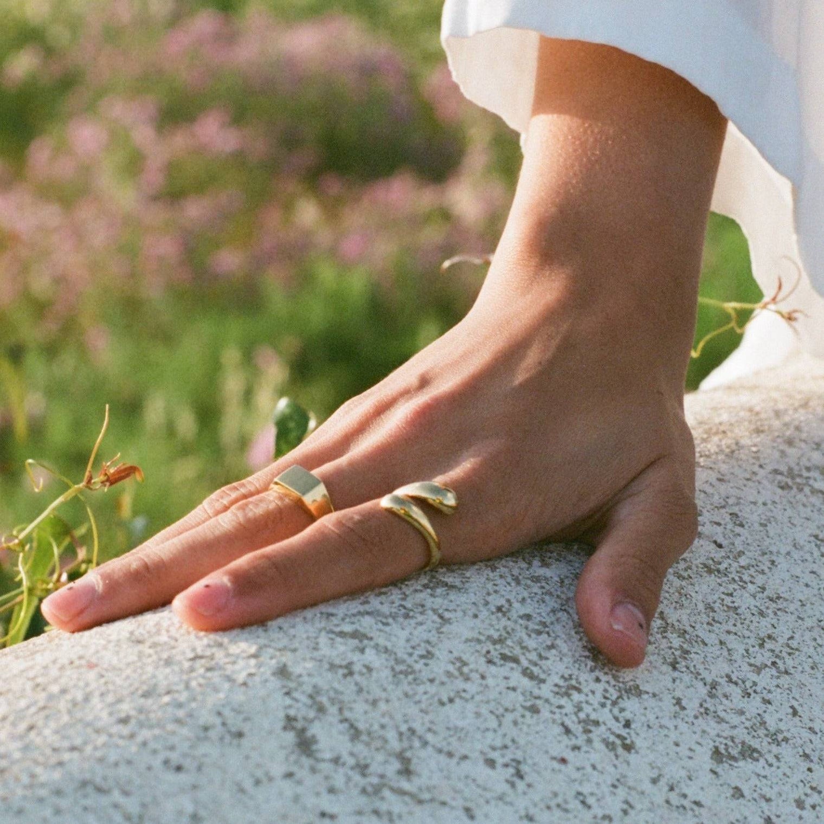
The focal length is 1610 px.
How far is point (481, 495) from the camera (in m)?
0.382
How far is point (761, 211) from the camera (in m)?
0.536
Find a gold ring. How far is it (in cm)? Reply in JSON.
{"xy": [418, 514], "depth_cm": 37.1}
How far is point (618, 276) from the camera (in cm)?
41.2
